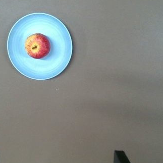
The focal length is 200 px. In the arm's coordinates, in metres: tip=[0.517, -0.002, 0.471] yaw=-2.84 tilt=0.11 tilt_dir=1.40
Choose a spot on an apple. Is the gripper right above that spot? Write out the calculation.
Apple: pixel (37, 46)
Going straight down, the gripper lands at: (72, 80)
Offset right in the image ≈ -0.097 m
Offset up in the image ≈ 0.108 m
Image right, in the arm's axes = (cos(yaw), sin(yaw)) = (cos(-2.84), sin(-2.84)) = (-0.955, -0.297)
Image up, in the arm's axes = (-sin(yaw), cos(yaw)) = (0.297, -0.955)
Move = offset right × image right + offset up × image up = -0.097 × (-0.955, -0.297) + 0.108 × (0.297, -0.955) = (0.125, -0.074) m
Goal = tip + move = (0.517, -0.002) + (0.125, -0.074) = (0.642, -0.076) m
Distance to move = √(0.125² + (-0.074)²) = 0.145 m
Lined up (within 0.02 m)? 0.145 ≥ 0.02, so no
